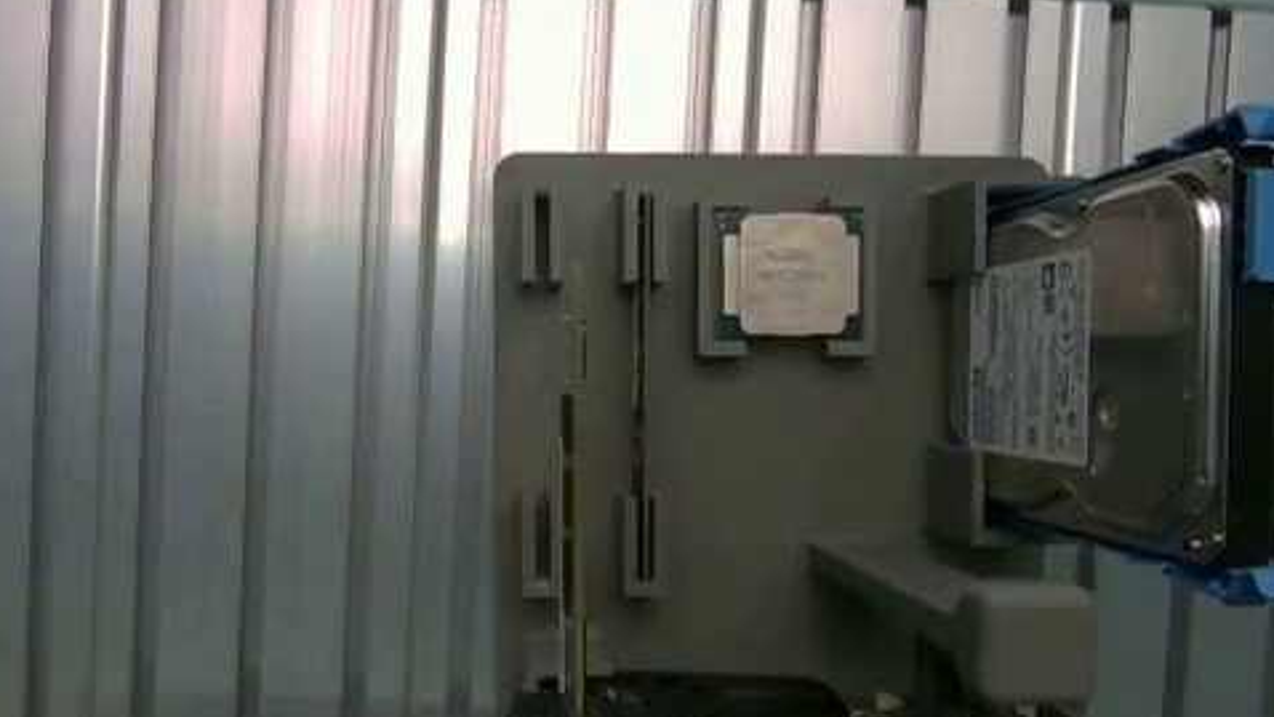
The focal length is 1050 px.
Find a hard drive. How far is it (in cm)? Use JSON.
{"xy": [1136, 374], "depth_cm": 27.3}
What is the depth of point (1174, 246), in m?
0.259
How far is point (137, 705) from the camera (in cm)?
39.2
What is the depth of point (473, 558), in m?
0.394
